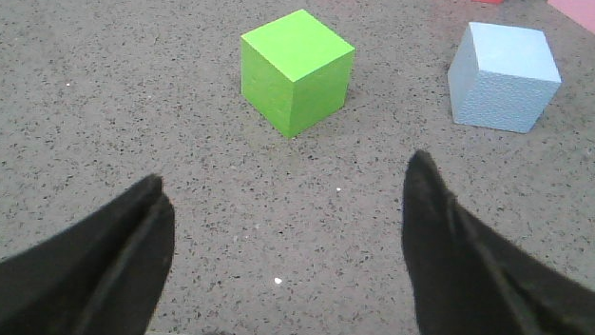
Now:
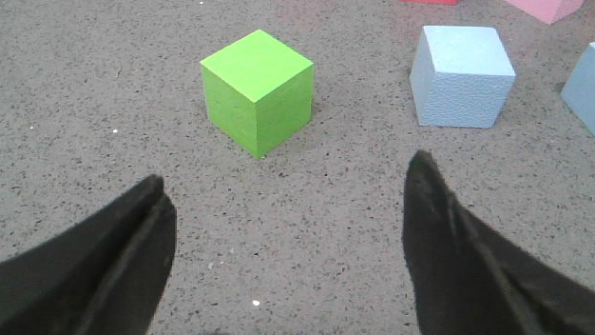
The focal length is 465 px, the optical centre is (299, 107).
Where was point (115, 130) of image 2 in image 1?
[149, 96]
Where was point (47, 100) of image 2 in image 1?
[84, 59]
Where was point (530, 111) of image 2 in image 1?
[569, 121]
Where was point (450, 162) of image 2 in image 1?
[482, 163]
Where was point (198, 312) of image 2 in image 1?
[220, 283]
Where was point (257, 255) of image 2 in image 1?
[281, 233]
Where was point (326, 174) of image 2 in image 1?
[355, 162]
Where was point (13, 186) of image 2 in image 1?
[47, 139]
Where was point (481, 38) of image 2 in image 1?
[527, 40]
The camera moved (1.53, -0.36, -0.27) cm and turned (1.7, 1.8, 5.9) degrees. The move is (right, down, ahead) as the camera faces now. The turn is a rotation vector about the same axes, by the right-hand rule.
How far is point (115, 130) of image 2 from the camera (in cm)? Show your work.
Same point in image 1: (149, 96)
Lens distortion: small
Without the rotation = (149, 96) rotated by (-1.7, -1.8, -5.9) degrees = (133, 126)
Parallax in x = 133 - 115 = 18 px
Pixels from centre = 133 - 299 = -166 px
Depth = (focal length · move right - pixels from centre · move ahead) / parallax = (465 · 1.53 - (-166) · (-0.27)) / 18 = (711.45 - 44.82) / 18 = 666.63 / 18 = 37.0 cm
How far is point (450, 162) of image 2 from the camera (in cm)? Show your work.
Same point in image 1: (482, 163)
Lens distortion: small
Without the rotation = (482, 163) rotated by (-1.7, -1.8, -5.9) degrees = (471, 158)
Parallax in x = 471 - 450 = 21 px
Pixels from centre = 471 - 299 = 172 px
Depth = (focal length · move right - pixels from centre · move ahead) / parallax = (465 · 1.53 - 172 · (-0.27)) / 21 = (711.45 - (-46.44)) / 21 = 757.89 / 21 = 36.1 cm
